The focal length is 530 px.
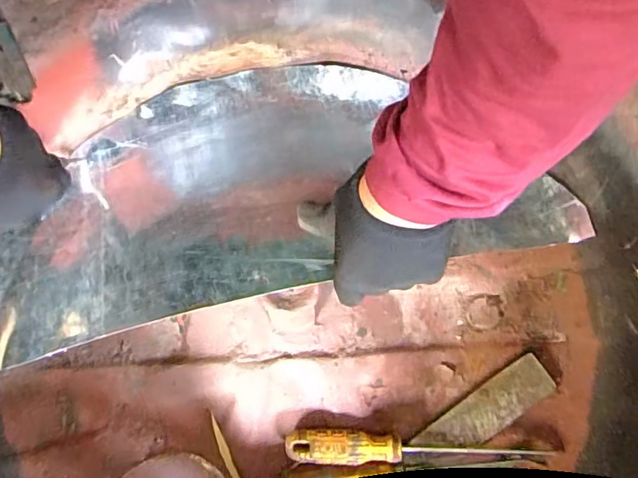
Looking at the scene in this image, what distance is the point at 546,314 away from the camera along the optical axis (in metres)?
0.529

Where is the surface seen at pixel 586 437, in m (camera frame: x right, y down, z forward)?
(0.240, 0.178, 0.479)

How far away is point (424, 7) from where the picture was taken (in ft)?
1.558

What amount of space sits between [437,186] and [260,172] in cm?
24.9

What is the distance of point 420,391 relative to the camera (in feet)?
1.674

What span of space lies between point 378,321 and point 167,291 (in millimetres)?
198

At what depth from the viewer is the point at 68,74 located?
0.482 meters

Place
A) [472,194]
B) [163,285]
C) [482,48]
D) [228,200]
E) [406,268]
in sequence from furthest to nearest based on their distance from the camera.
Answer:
[228,200] > [163,285] > [406,268] > [472,194] > [482,48]

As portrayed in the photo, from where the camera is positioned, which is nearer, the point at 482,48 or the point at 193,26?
the point at 482,48

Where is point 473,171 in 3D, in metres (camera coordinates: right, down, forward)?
(0.089, -0.039, 0.306)

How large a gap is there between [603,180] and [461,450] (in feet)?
0.890

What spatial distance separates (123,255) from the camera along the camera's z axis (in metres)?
0.493

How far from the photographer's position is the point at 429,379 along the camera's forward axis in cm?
51.2

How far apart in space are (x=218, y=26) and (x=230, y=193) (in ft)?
0.550

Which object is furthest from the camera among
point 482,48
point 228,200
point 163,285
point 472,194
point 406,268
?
point 228,200

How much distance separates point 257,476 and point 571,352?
0.316 metres

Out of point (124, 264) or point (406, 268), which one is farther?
point (124, 264)

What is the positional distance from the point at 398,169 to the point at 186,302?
22.7 cm

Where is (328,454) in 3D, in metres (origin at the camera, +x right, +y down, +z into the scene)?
(0.008, 0.189, 0.468)

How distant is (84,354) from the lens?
53.4 centimetres

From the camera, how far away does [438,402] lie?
1.679ft

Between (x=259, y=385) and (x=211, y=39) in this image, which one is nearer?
(x=259, y=385)

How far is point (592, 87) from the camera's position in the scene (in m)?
0.235
